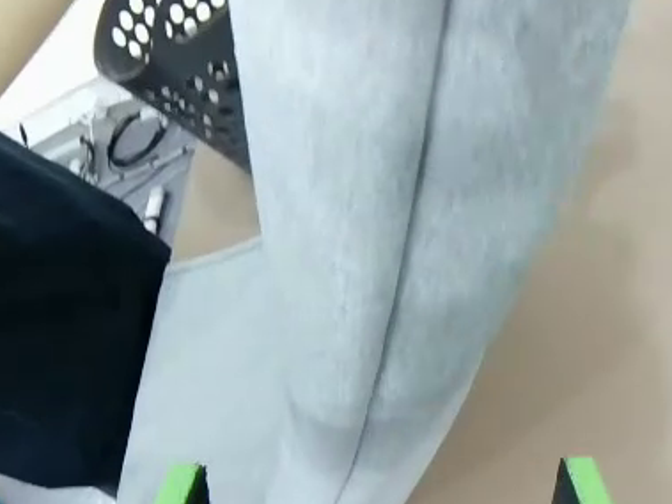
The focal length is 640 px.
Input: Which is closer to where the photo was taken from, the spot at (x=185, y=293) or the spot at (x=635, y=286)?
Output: spot at (x=635, y=286)
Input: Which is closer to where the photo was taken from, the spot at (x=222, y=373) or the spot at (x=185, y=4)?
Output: spot at (x=222, y=373)
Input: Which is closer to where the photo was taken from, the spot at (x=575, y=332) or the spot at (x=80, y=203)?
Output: spot at (x=575, y=332)
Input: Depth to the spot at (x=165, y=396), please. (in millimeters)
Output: 540
